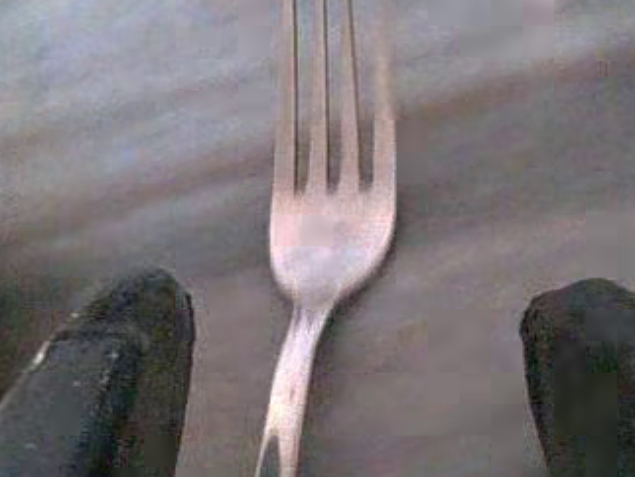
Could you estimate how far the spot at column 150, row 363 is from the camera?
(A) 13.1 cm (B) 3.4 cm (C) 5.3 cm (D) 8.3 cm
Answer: (D) 8.3 cm
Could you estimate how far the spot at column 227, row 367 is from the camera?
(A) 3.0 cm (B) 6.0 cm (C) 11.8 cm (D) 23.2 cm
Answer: (C) 11.8 cm
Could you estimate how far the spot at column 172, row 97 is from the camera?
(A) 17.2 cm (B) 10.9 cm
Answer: (A) 17.2 cm
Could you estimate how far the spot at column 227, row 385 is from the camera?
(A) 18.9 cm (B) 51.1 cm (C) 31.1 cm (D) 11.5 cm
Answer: (D) 11.5 cm
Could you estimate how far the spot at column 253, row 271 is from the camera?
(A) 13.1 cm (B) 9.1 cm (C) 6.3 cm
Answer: (A) 13.1 cm
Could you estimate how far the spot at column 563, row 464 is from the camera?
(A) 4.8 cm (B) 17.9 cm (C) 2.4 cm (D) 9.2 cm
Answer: (D) 9.2 cm
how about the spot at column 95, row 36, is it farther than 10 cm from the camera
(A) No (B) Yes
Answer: (B) Yes
